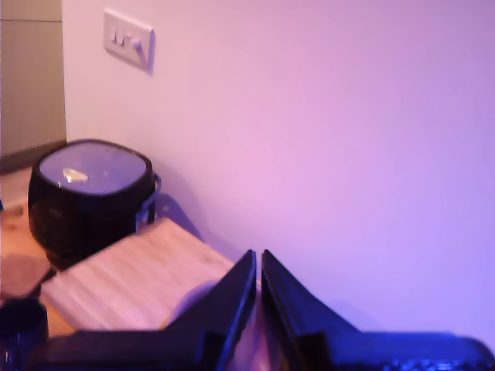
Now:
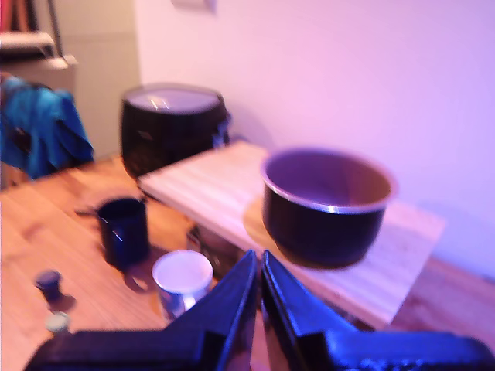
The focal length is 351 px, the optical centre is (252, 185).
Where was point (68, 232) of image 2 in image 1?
out of view
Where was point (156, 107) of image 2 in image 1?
[71, 183]
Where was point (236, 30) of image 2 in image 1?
[170, 100]
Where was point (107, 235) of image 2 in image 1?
out of view
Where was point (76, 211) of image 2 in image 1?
out of view
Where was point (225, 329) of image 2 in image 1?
on the gripper
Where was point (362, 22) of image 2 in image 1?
[295, 135]
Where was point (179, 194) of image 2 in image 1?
[85, 312]
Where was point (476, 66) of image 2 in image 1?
[392, 206]
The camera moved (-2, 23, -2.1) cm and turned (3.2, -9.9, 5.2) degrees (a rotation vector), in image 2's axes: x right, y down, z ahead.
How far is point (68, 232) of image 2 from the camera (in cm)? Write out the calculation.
In image 1: out of view, so can't triangulate
Depth ~ 70.3 cm
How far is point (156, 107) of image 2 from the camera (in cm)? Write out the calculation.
In image 1: (71, 183)
Lens distortion: small
Without the rotation = (71, 183) rotated by (-3.2, 9.9, -5.2) degrees = (143, 215)
Shift in y = 215 - 107 = 108 px
Pixels from centre = 215 - 185 = 30 px
Depth = (focal length * move down - pixels from centre * move ahead) / shift = (351 * 23 - 30 * (-2.1)) / 108 = (8073 - (-63)) / 108 = 8136 / 108 = 75.3 cm
